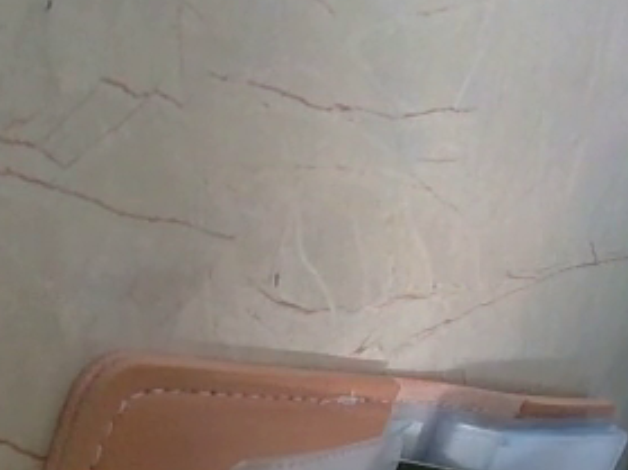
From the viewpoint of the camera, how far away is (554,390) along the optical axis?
0.188 metres

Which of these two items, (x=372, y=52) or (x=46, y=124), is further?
(x=372, y=52)

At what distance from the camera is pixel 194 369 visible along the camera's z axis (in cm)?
9.1

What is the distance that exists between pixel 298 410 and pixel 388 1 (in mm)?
48

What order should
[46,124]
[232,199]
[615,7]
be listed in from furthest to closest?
[615,7] → [232,199] → [46,124]

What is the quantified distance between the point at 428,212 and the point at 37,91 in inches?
2.57

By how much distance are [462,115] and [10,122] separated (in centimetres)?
6.8

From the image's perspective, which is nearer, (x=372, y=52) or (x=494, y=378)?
(x=372, y=52)

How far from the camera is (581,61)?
142 millimetres

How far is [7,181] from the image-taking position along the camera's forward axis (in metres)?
0.068

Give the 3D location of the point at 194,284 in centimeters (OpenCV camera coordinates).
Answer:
(-1.2, 0.5, 8.9)

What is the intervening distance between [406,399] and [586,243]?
0.059 meters

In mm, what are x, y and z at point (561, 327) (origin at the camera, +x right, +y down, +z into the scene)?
(48, 18, 178)

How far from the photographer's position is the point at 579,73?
143 mm

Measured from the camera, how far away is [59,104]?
0.070m

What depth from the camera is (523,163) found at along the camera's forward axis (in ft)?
0.454

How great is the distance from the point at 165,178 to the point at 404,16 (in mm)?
36

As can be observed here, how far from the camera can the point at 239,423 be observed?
99 mm

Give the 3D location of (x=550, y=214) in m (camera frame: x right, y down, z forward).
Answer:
(0.039, -0.003, 0.153)

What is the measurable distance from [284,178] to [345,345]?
0.098 ft

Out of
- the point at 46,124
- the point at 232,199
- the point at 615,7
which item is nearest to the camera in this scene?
the point at 46,124

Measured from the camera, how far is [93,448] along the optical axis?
8.2cm

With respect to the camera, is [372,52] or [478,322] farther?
[478,322]
